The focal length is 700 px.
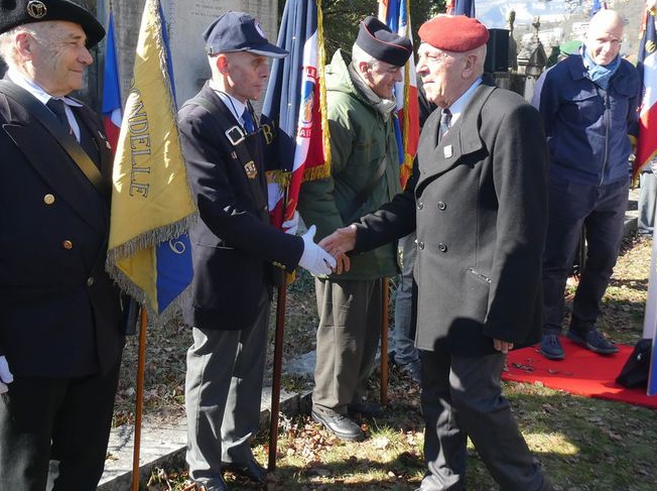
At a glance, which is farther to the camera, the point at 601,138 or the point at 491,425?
the point at 601,138

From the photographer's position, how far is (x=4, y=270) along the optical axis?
2331mm

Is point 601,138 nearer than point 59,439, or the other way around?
point 59,439

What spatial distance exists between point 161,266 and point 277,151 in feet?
4.12

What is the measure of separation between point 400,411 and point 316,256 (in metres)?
1.72

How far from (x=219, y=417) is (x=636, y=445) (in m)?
2.53

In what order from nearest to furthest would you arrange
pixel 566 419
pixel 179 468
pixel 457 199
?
1. pixel 457 199
2. pixel 179 468
3. pixel 566 419

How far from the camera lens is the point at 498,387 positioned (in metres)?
3.19

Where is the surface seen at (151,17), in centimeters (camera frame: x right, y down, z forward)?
(-75, -96, 284)

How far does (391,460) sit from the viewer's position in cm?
394

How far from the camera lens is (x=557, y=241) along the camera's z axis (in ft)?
17.7

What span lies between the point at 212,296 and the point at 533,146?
1530 mm

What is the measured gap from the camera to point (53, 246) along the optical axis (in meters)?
2.39

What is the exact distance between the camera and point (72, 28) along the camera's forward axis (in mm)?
2406

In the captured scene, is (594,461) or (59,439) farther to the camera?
(594,461)

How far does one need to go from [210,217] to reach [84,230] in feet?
2.21

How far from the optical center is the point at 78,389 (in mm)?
2672

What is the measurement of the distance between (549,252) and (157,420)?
10.4 ft

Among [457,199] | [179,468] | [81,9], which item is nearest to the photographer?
[81,9]

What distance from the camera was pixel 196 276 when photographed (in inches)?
125

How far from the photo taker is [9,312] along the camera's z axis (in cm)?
238

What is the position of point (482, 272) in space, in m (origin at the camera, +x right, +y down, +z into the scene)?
(0.65, 0.11, 3.01)

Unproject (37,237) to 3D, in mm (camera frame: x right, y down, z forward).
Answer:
(-1005, -28, 2352)
